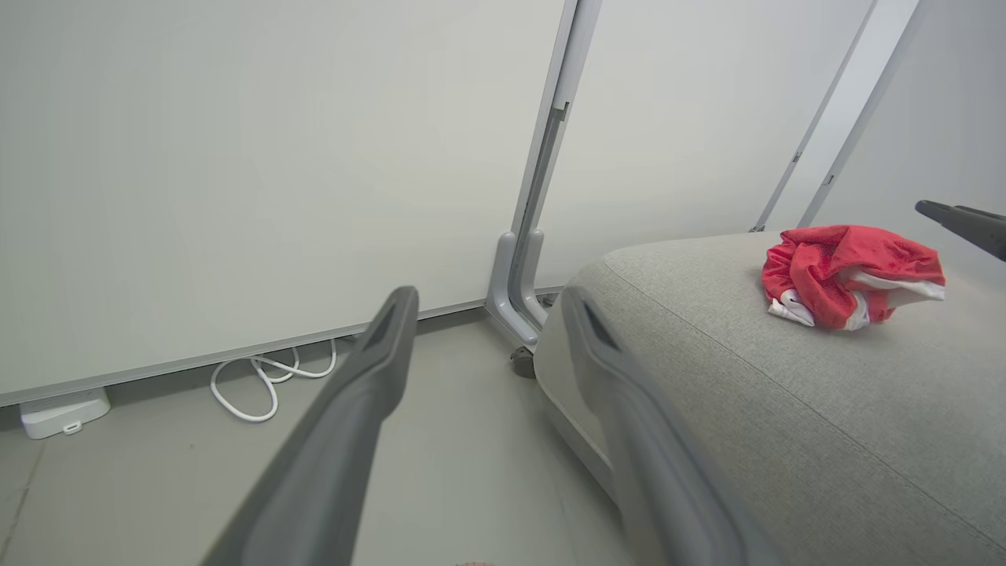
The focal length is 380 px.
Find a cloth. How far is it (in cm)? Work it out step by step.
Position in the image: (843, 272)
Endpoints: (850, 330), (856, 225)
Apparent size = sqrt((856 - 850)**2 + (330 - 225)**2) = 105 px
Physical size ~ 10.9 cm
Depth = focal length * physical size / apparent size = 380 * 10.9 / 105 = 39.4 cm
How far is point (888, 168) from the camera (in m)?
1.03
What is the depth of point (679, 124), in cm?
86.4
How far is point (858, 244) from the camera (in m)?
0.37
